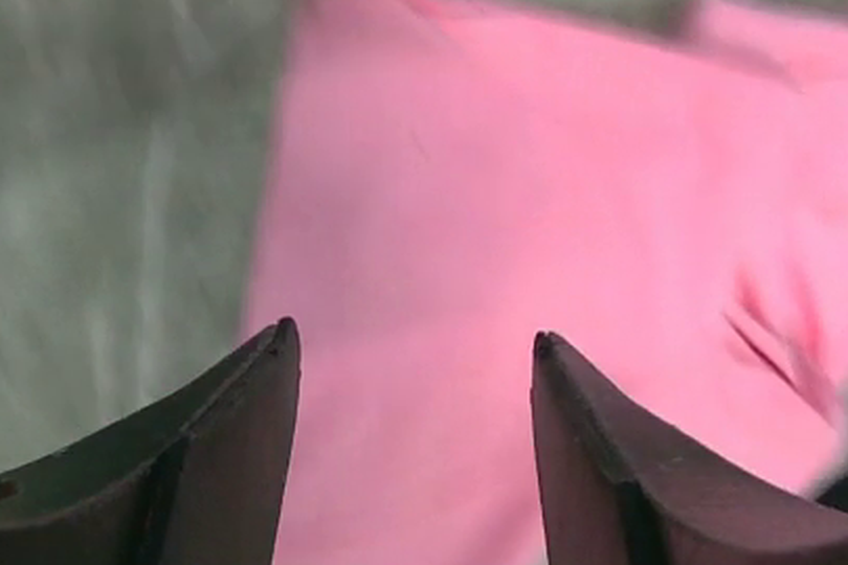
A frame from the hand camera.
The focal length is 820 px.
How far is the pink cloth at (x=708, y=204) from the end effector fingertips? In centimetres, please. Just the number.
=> 18.1
